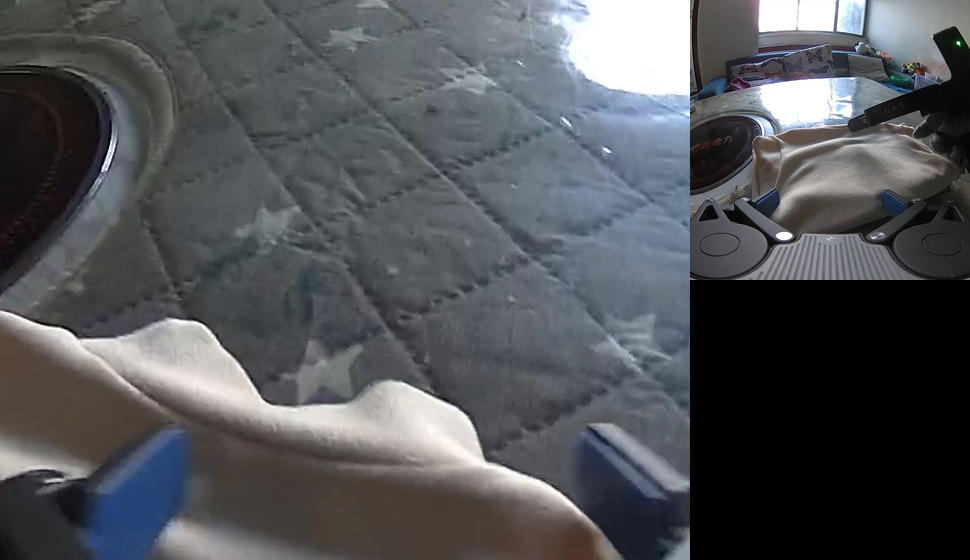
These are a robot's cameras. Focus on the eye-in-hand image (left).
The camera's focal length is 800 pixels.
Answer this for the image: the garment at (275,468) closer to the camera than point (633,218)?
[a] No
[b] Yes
[b] Yes

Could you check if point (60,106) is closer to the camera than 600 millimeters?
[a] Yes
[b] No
[a] Yes

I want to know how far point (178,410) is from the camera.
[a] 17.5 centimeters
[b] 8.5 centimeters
[a] 17.5 centimeters

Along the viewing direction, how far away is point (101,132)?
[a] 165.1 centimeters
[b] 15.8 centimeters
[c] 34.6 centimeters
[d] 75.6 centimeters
[c] 34.6 centimeters

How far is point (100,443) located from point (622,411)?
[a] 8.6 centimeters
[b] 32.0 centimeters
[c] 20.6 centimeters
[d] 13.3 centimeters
[d] 13.3 centimeters

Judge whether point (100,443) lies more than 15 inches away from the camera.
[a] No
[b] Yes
[a] No

